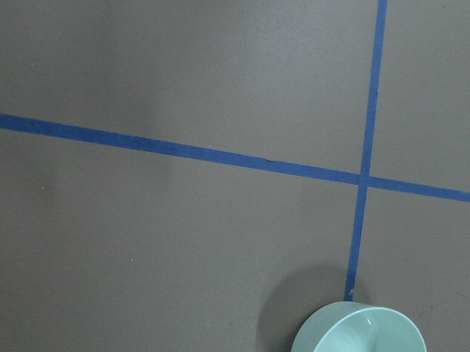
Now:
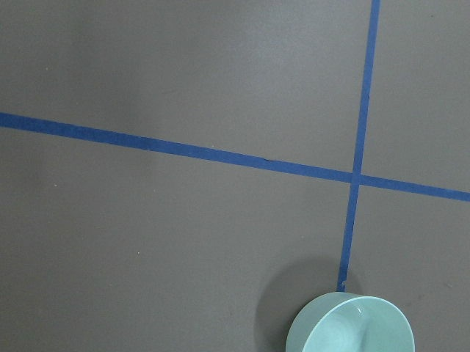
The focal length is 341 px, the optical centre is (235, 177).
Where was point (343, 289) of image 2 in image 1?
[350, 298]
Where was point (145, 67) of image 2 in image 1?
[137, 62]
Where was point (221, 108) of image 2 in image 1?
[219, 105]
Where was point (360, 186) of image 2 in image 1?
[369, 188]
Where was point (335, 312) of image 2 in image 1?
[343, 324]
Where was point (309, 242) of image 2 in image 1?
[314, 248]
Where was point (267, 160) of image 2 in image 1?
[269, 160]
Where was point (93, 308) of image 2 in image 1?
[83, 319]
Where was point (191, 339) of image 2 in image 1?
out of view
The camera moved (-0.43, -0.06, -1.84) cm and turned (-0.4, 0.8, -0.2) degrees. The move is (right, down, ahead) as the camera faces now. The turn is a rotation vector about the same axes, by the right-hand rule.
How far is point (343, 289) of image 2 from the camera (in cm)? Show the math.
Match in image 1: (350, 298)
Lens distortion: small
With the camera's turn undone = (350, 298) rotated by (0.4, -0.8, 0.2) degrees = (344, 295)
Disparity in y = 295 - 289 = 6 px, too small to triangulate
Depth ~ 33.7 cm
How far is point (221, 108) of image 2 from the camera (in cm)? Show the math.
Match in image 1: (219, 105)
Lens distortion: small
With the camera's turn undone = (219, 105) rotated by (0.4, -0.8, 0.2) degrees = (214, 102)
Disparity in x = 214 - 221 = -7 px, too small to triangulate
Depth ~ 29.3 cm
